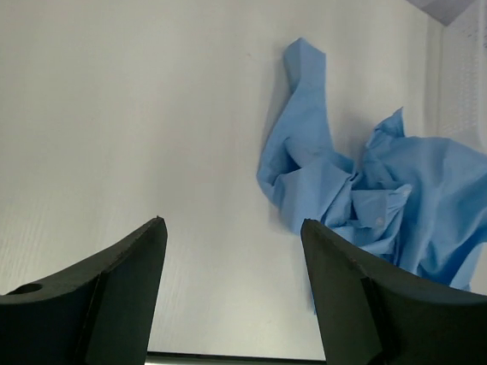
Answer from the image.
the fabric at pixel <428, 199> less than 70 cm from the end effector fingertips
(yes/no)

Yes

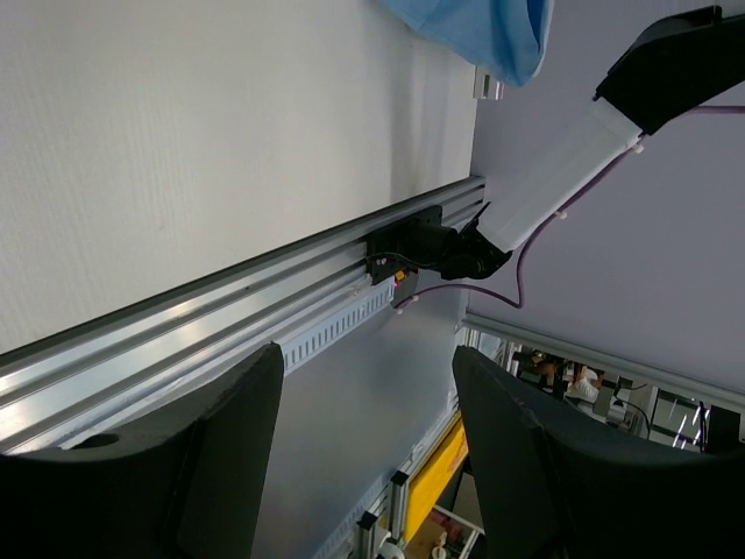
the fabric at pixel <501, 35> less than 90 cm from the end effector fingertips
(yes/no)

Yes

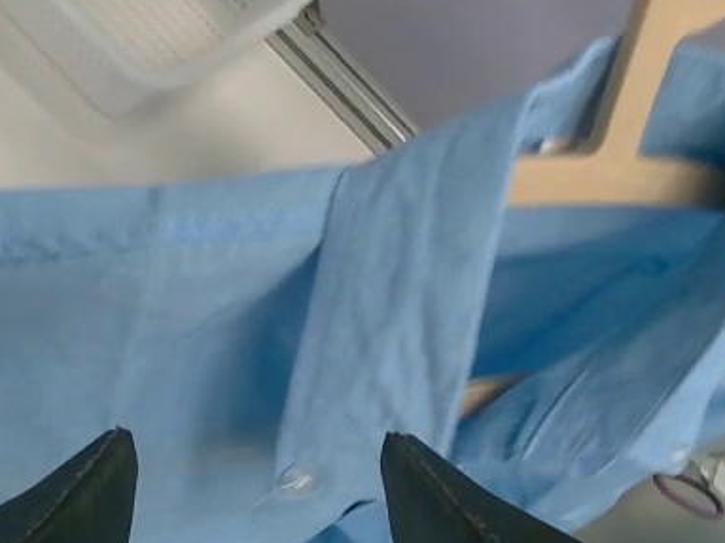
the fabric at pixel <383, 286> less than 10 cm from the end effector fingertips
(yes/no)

Yes

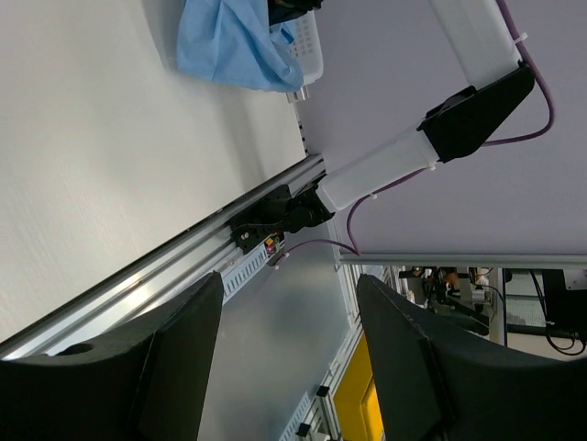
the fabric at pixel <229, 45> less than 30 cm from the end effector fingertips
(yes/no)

No

